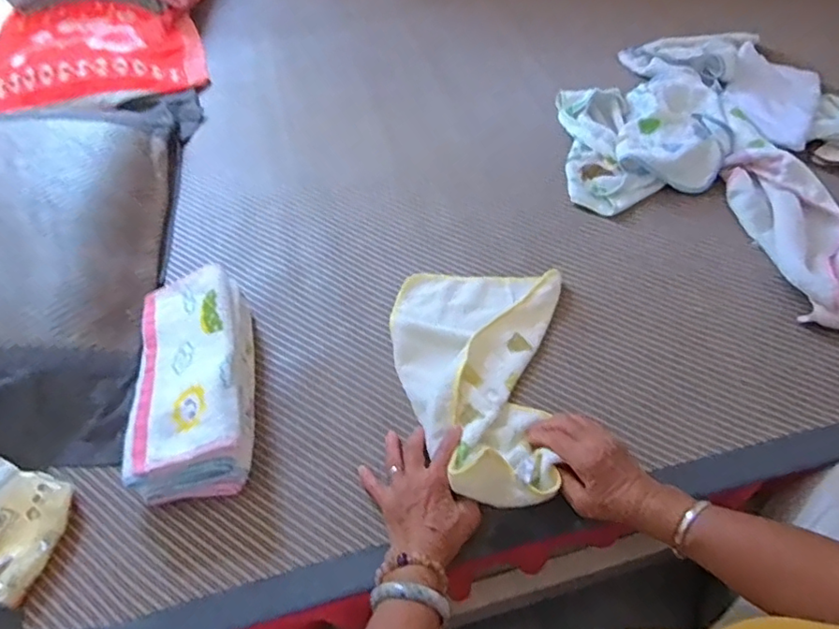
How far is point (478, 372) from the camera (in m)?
0.64
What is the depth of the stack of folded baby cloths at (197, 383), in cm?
64.5
